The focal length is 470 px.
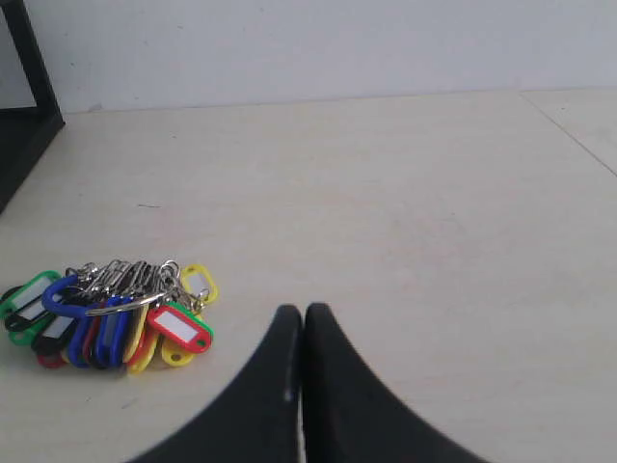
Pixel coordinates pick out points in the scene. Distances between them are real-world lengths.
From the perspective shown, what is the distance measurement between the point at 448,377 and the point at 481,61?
48.4cm

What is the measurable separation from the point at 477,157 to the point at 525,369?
0.278 metres

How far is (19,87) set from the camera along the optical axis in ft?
2.033

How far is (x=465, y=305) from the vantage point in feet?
1.162

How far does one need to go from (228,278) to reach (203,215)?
0.092 m

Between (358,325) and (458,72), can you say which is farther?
(458,72)

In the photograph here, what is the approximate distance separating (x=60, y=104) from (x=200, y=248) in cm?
37.4

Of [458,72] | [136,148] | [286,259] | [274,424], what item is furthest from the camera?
[458,72]

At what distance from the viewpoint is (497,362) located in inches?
12.33

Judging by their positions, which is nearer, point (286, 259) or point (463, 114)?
point (286, 259)

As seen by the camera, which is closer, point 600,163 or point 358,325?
point 358,325

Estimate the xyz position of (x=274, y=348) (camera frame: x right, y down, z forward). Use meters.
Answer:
(-0.006, 0.026, 0.092)

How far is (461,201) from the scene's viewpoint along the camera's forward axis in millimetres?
461

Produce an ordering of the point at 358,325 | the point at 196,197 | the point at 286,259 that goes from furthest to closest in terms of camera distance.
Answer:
the point at 196,197 → the point at 286,259 → the point at 358,325

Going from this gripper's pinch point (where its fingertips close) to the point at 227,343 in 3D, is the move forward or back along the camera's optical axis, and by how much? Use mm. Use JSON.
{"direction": "forward", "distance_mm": 211}

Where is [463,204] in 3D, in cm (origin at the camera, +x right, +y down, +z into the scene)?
(15.0, -0.7, 45.7)

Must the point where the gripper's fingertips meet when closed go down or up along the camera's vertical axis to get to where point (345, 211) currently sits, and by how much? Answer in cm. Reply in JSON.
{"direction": "up", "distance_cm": 3.2}

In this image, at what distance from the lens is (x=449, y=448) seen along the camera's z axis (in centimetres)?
6.2

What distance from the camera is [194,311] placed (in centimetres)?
34.7

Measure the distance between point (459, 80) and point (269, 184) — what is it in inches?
13.25

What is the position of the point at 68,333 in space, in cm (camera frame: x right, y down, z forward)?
(-16.0, 8.1, 32.2)

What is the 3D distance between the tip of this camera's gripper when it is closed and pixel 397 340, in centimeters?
22.5

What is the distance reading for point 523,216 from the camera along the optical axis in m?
0.439

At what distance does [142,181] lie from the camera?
503 millimetres

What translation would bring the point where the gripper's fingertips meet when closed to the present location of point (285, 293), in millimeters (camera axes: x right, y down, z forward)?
(-16, 32, 248)

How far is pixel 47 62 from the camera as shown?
0.610 meters

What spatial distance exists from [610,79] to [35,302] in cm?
75.0
